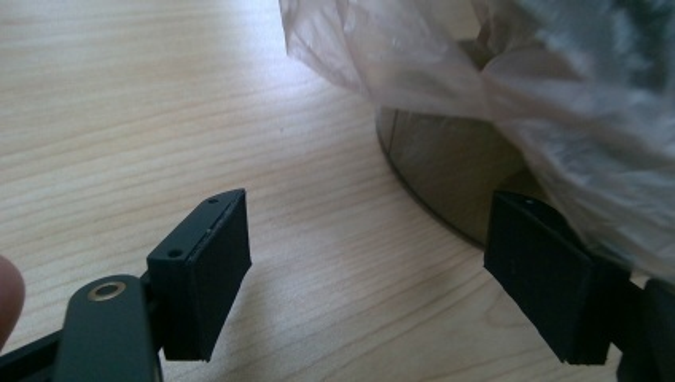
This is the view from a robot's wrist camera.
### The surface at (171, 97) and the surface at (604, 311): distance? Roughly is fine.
Around 17 cm

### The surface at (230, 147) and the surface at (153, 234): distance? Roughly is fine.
Around 5 cm

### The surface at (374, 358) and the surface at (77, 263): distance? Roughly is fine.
Around 10 cm

